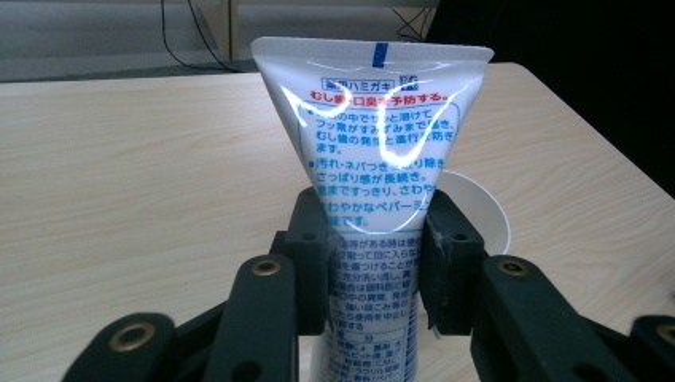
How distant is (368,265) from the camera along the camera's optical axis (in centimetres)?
8.6

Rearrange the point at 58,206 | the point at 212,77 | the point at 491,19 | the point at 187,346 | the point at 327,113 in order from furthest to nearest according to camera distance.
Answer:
the point at 491,19 > the point at 212,77 > the point at 58,206 > the point at 327,113 > the point at 187,346

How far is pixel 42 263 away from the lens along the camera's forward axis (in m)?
0.241

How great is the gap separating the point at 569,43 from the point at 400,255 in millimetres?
1275

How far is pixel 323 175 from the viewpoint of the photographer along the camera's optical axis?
0.283 feet

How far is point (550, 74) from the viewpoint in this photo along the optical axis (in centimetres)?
111.5

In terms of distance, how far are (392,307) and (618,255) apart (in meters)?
0.408

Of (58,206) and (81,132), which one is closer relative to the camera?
(58,206)

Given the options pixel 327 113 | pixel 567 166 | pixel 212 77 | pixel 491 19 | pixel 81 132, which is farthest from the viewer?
pixel 491 19

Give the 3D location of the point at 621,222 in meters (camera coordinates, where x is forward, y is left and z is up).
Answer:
(0.408, -0.338, -0.037)

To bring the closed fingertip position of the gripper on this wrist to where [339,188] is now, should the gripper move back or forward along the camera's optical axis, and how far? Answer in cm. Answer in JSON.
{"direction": "back", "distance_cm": 2.8}

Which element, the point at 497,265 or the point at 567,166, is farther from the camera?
the point at 567,166

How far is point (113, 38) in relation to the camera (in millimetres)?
1291

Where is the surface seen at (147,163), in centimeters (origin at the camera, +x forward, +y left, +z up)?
(31.1, 17.2, 2.6)

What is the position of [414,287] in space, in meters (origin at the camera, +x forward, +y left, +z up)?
(0.090, -0.020, -0.025)

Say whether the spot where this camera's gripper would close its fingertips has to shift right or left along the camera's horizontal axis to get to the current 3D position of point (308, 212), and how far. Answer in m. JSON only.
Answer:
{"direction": "left", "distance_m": 0.017}

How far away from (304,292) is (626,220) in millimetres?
487

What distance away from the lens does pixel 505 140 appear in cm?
45.6

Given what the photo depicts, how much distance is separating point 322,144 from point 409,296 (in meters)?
0.045

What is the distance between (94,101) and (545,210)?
0.493 m

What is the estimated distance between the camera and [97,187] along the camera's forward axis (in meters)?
0.286

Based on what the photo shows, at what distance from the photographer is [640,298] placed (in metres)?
0.342

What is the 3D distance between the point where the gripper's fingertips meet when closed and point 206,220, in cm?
21.4

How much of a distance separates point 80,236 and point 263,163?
159 millimetres

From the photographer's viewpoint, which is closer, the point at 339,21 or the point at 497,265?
the point at 497,265

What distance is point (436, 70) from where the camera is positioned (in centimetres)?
8.5

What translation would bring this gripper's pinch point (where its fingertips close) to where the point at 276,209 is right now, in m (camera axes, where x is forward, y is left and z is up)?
(0.198, 0.065, -0.009)
